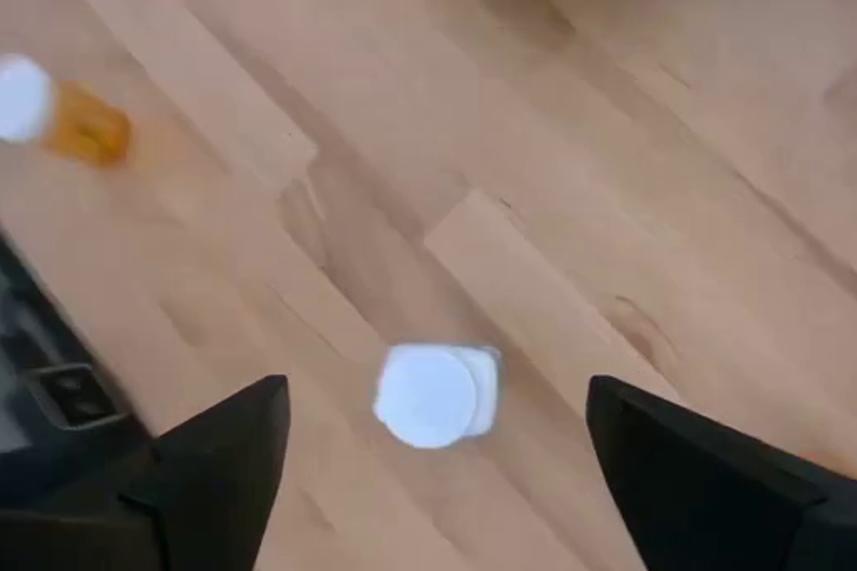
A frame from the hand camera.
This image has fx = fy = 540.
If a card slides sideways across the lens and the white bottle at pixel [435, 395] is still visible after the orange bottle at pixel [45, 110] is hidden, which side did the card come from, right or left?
Left.
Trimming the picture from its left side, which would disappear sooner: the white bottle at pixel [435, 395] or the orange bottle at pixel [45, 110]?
The orange bottle.
